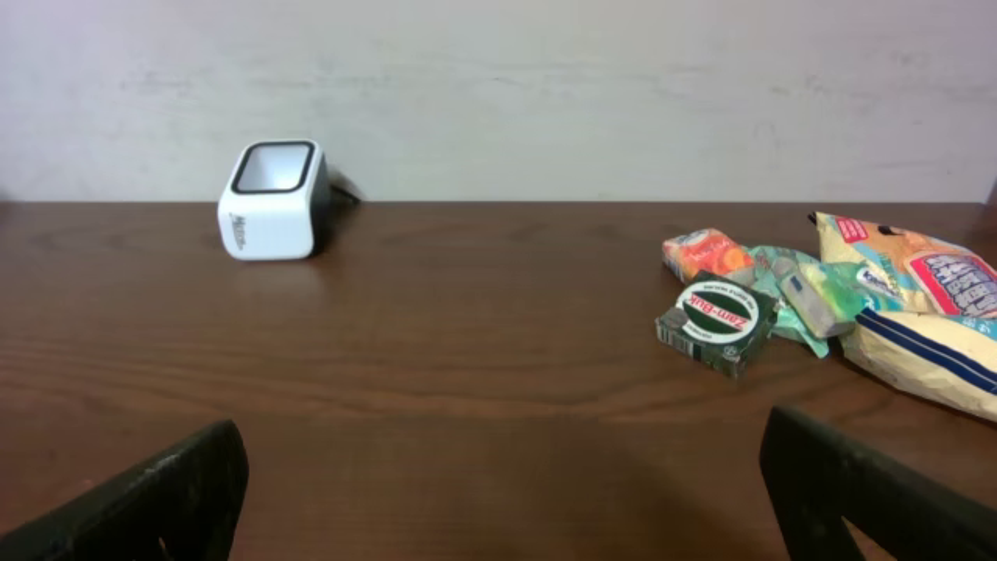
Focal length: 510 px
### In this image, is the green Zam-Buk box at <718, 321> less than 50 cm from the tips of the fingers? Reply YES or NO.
YES

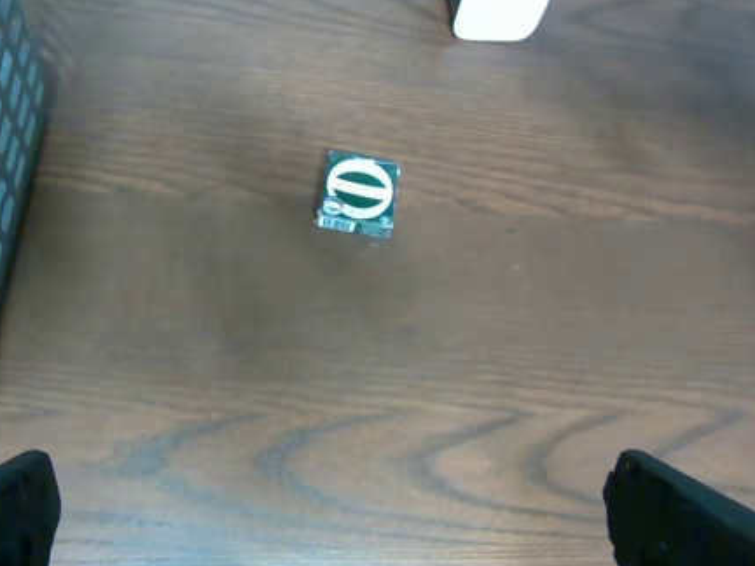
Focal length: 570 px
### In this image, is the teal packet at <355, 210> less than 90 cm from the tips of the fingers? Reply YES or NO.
YES

